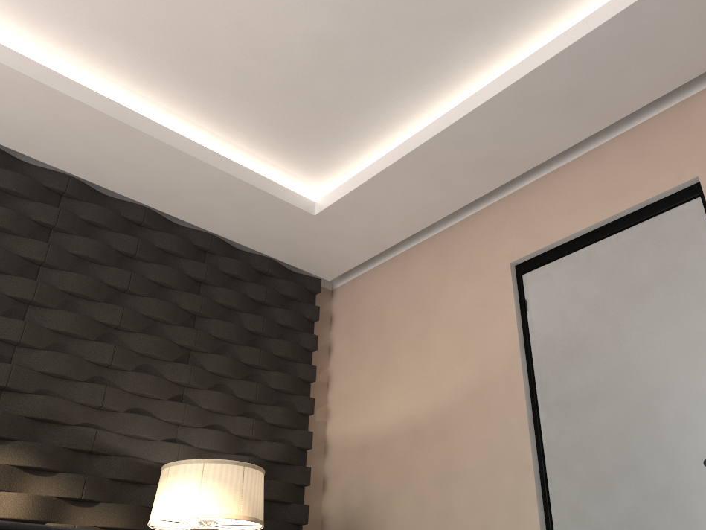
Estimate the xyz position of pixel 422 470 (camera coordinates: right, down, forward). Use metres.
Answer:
(0.35, 1.03, 3.29)

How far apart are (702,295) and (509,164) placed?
115 centimetres

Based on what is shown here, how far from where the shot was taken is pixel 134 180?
11.3 feet

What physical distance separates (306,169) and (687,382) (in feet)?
7.14

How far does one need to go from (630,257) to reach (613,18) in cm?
102

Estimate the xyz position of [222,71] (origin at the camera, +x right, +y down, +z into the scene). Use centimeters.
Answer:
(-59, -87, 301)

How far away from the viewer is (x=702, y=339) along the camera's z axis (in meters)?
2.43

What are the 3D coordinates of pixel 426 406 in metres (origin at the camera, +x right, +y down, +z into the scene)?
(0.38, 0.74, 3.41)

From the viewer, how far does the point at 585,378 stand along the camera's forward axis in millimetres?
2784

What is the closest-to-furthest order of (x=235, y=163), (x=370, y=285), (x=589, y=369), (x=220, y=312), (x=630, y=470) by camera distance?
1. (x=630, y=470)
2. (x=589, y=369)
3. (x=235, y=163)
4. (x=220, y=312)
5. (x=370, y=285)

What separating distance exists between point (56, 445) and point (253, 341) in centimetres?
117

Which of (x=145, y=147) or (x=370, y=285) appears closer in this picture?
(x=145, y=147)

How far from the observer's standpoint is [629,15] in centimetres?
241

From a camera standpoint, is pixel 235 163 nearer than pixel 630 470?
No

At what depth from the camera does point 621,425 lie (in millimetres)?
2584

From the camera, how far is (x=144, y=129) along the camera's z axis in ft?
10.3

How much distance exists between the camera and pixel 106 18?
279 cm

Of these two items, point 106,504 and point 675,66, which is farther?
point 106,504

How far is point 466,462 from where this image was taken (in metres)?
3.08

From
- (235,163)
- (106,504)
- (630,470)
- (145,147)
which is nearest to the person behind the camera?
(630,470)

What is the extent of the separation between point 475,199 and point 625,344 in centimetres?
118

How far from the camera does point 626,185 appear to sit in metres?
2.88

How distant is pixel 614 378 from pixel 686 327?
369 millimetres
